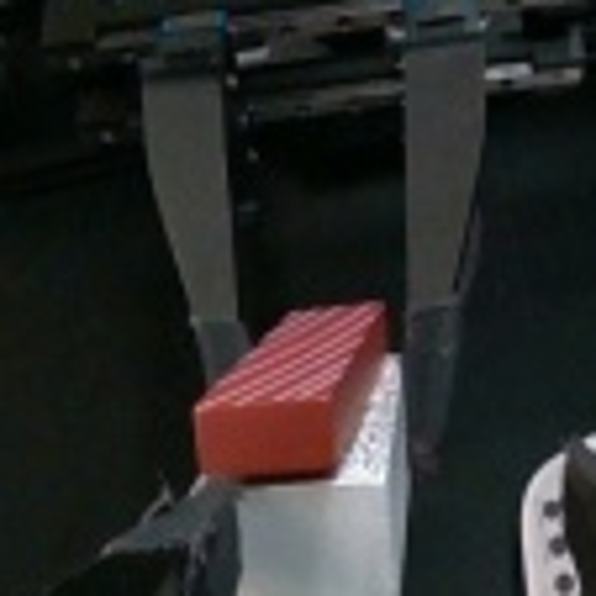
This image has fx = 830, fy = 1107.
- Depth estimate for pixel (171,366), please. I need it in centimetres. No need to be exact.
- About 49 cm
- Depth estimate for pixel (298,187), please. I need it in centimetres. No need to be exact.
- About 55 cm
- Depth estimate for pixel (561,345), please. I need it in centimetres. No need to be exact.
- About 44 cm
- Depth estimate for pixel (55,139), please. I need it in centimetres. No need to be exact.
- About 61 cm
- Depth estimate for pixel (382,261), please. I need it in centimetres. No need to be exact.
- About 50 cm
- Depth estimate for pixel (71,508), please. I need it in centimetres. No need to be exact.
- About 45 cm
